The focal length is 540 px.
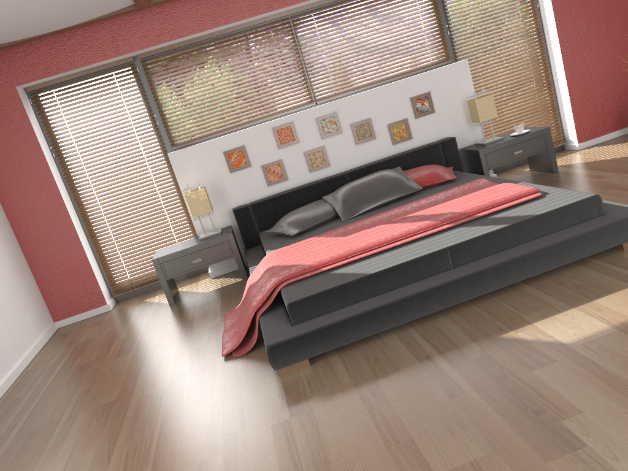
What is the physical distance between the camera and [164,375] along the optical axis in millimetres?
3229

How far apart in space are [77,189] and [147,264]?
940 millimetres

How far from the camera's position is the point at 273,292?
10.4 ft

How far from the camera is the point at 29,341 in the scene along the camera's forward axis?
4398mm

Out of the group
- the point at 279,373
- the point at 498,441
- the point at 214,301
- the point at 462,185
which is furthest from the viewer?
the point at 214,301

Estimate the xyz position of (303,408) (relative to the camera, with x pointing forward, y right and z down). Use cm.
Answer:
(241, -5, 76)

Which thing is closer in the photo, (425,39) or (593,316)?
(593,316)

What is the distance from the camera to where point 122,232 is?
16.8 feet

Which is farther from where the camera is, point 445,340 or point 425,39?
point 425,39

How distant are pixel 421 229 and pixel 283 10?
276 cm

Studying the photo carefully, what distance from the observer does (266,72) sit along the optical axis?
507cm

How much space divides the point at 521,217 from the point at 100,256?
382cm

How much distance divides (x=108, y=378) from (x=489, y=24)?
4.67 metres

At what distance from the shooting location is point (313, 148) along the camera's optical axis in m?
5.01

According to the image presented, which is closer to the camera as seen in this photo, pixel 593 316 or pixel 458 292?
pixel 593 316

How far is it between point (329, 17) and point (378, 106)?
0.98 meters

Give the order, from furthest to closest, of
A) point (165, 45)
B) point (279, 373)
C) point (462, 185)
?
point (165, 45) → point (462, 185) → point (279, 373)

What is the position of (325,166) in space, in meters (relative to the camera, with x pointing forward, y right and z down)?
(5.05, 0.11, -0.64)

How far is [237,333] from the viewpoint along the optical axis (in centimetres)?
331

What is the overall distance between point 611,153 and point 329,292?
3.63 meters

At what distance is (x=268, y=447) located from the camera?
2.20 meters

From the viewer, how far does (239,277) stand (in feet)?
15.7

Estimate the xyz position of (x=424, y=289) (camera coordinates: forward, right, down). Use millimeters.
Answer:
(2787, 564, 278)
